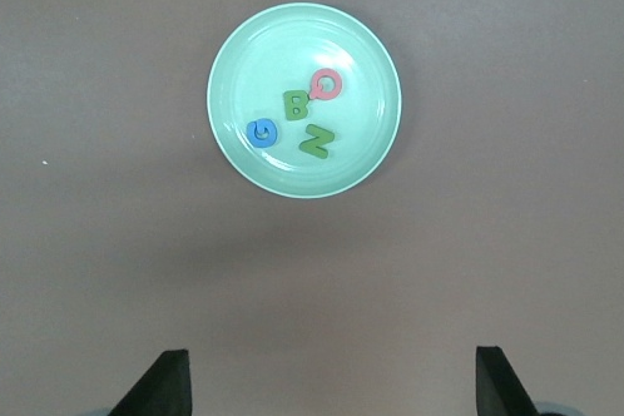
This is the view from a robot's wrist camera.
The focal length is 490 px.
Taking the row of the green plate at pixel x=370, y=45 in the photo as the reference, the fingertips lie below it.
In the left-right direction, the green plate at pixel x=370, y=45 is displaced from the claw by 0.8 inches right.
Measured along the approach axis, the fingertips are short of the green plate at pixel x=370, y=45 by 13.5 inches.
